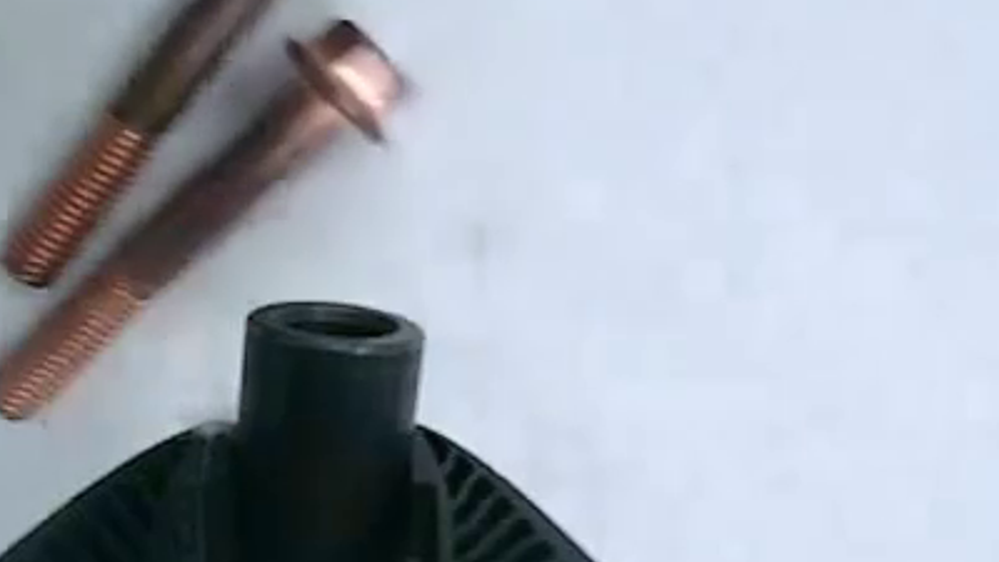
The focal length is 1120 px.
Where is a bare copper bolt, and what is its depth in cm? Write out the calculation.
Pixel: (345, 86)
Opposite edges: (31, 332), (383, 53)
Apparent span = sqrt((383 - 31)**2 + (332 - 53)**2) = 449 px
True span ~ 6.4 cm
Depth = focal length * true span / apparent span = 1120 * 6.4 / 449 = 16.0 cm
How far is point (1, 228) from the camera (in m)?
0.166
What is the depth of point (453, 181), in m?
0.165
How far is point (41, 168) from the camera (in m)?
0.165
